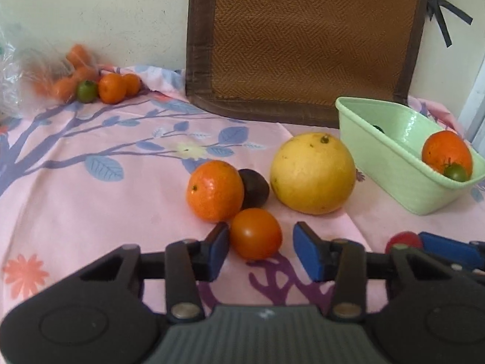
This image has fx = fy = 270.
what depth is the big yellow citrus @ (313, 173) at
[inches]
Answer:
7.1 inches
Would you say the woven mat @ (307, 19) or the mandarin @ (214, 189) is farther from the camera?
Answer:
the woven mat
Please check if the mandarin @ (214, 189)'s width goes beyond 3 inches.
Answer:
no
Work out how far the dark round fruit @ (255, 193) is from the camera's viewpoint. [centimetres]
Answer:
18.4 centimetres
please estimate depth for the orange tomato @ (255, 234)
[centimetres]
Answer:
14.8 centimetres
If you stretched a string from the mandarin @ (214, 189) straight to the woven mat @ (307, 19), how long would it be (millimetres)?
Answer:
307 millimetres
